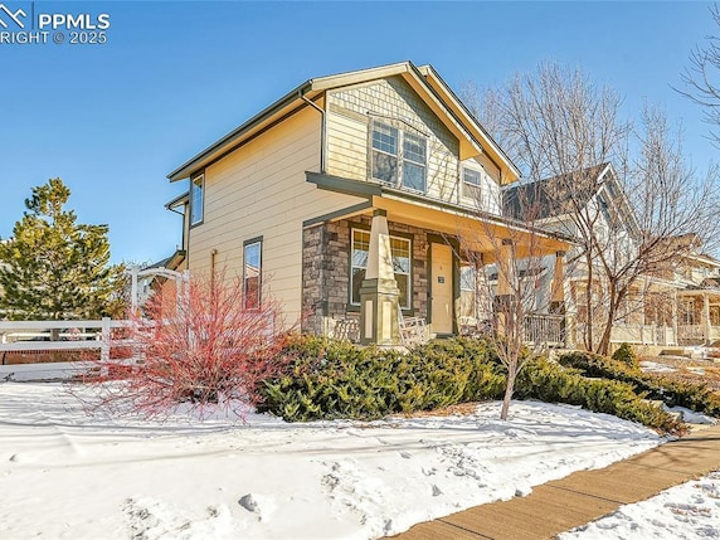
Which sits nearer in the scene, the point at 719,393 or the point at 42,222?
the point at 719,393

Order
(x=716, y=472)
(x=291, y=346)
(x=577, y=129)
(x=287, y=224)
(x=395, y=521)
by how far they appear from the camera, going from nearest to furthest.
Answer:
(x=395, y=521), (x=716, y=472), (x=291, y=346), (x=287, y=224), (x=577, y=129)

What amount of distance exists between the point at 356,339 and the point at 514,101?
10727 millimetres

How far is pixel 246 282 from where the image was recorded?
1295 cm

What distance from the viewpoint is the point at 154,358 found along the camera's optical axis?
5.93m

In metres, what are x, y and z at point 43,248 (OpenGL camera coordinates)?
(-9.07, 0.61, -14.01)

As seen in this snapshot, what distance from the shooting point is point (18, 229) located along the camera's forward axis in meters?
13.9

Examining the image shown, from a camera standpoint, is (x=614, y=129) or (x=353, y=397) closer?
(x=353, y=397)

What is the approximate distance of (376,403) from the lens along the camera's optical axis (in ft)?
20.2

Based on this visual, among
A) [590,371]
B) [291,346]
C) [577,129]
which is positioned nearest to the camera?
[291,346]

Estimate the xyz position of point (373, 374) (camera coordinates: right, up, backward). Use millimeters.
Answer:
(174, -1390, -6557)

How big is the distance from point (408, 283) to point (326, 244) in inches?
100.0

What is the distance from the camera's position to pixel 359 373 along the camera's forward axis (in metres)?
6.48

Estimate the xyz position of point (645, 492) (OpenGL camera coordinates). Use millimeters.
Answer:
(2425, -1895, -4217)

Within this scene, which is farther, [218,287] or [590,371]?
[590,371]

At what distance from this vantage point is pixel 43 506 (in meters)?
3.11

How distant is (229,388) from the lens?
6116 mm

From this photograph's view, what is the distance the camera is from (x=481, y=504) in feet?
12.4

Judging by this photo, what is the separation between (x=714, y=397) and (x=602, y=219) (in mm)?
8886

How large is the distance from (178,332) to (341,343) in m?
2.19

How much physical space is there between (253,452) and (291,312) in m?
6.98

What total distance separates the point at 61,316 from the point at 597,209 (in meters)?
15.6

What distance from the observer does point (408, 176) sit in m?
12.5
